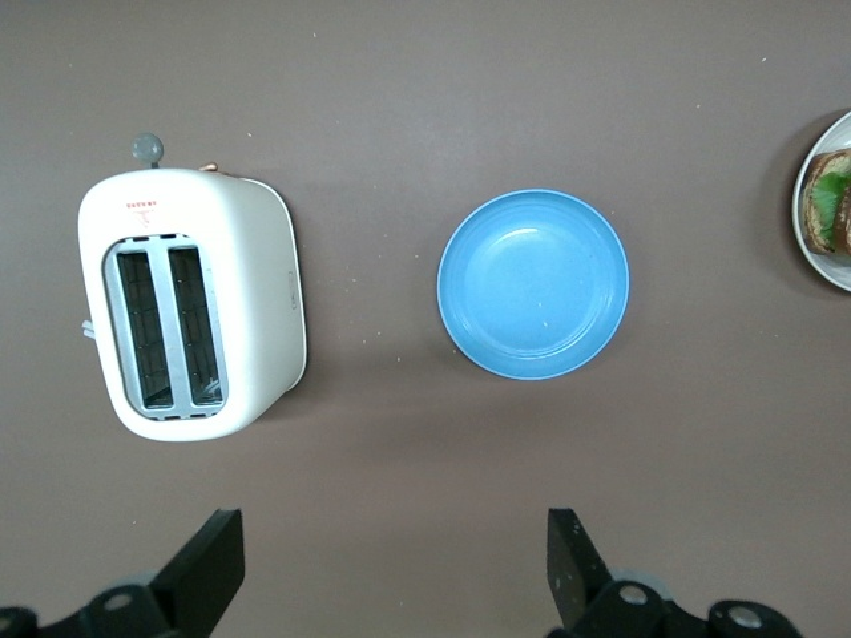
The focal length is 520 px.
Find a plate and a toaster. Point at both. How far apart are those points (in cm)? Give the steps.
Plate: pixel (533, 275), depth: about 54.9 cm
Toaster: pixel (196, 326), depth: about 42.5 cm
Gap in the image plane: about 30.9 cm
Depth gap = 54.9 - 42.5 = 12.4 cm
Straight-line distance = sqrt(gap in the image plane^2 + depth gap^2) = sqrt(30.9^2 + 12.4^2) = 33.3 cm
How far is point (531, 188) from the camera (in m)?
0.540
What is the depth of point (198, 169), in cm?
54.0
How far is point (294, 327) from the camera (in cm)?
51.7
